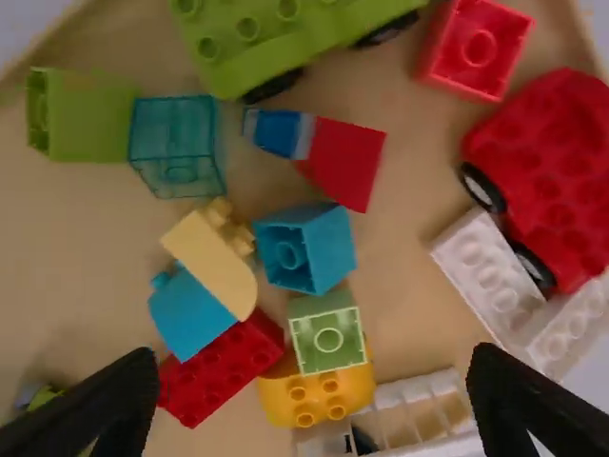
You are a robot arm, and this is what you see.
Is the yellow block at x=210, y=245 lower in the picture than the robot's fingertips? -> No.
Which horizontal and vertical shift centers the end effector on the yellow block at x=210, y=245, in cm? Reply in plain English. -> 4.2 cm left and 0.2 cm up, then it's aligned.
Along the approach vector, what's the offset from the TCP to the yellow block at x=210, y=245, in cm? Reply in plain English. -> 6.2 cm ahead.
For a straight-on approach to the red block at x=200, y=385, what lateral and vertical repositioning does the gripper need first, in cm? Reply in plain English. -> 5.4 cm left and 7.1 cm down, then it's aligned.
